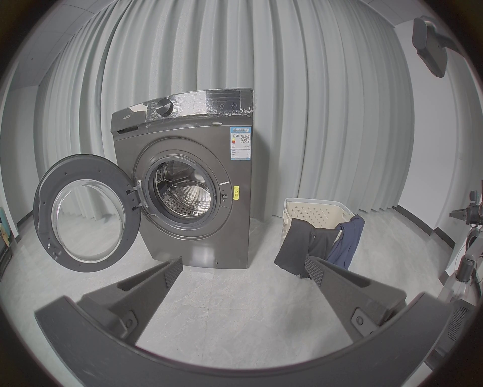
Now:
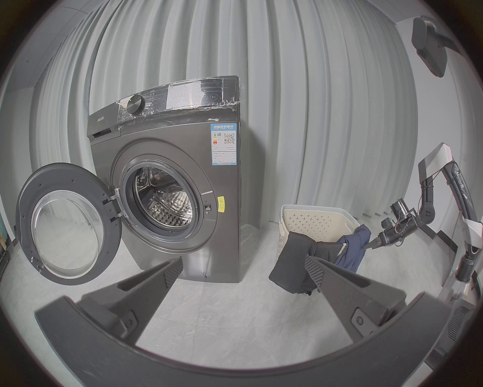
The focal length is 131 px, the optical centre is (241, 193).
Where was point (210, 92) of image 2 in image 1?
[230, 101]
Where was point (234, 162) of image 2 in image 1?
[248, 158]
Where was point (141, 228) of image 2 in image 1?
[159, 217]
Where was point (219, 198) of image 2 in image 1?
[235, 187]
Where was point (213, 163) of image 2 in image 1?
[232, 158]
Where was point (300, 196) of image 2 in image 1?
[301, 191]
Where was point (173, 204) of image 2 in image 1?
[185, 198]
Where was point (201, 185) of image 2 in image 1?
[219, 177]
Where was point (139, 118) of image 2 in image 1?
[167, 119]
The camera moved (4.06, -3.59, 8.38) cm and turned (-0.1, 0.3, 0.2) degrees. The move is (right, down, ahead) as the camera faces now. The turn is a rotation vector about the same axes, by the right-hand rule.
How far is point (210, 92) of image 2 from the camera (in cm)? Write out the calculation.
Match in image 1: (230, 101)
Lens distortion: too large to triangulate
Estimated depth ~ 27.1 cm
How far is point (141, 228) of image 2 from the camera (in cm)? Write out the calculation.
Match in image 1: (159, 217)
Lens distortion: too large to triangulate
Estimated depth ~ 45.9 cm
